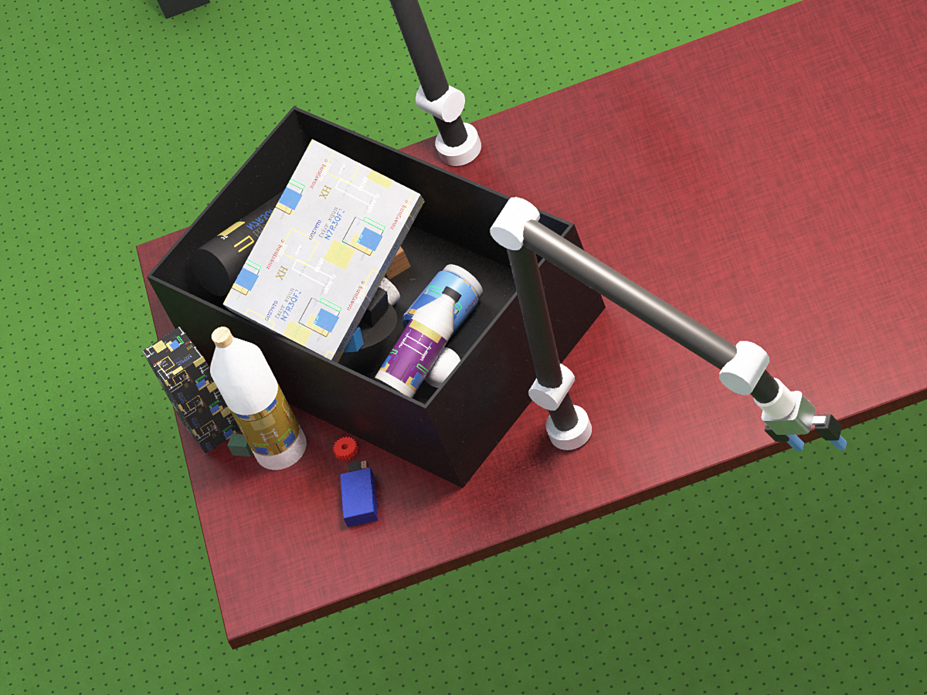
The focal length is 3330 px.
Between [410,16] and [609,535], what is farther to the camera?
[609,535]

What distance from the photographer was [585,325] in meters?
5.41

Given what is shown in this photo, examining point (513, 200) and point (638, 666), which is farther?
point (638, 666)

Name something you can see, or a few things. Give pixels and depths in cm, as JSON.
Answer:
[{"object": "block", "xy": [239, 445], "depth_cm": 543.6}, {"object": "gear", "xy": [348, 445], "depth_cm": 540.3}]

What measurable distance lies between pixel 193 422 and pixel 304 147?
1.789 ft

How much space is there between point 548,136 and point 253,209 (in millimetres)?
525

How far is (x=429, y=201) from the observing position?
18.185 ft

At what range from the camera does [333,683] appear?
245.47 inches

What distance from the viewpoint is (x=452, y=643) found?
6.22 m

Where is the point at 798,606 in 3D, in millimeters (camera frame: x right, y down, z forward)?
(610, 472, 6065)

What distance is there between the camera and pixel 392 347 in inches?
216.88

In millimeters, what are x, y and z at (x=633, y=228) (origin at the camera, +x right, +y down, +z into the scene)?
(282, -197, 5530)

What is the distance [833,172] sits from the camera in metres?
5.49

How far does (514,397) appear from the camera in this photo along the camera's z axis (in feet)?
17.47

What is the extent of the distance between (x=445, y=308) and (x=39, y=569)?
1.56 m

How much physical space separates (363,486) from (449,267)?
1.351ft

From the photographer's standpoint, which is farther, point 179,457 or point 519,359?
point 179,457

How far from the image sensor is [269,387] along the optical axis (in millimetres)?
5290
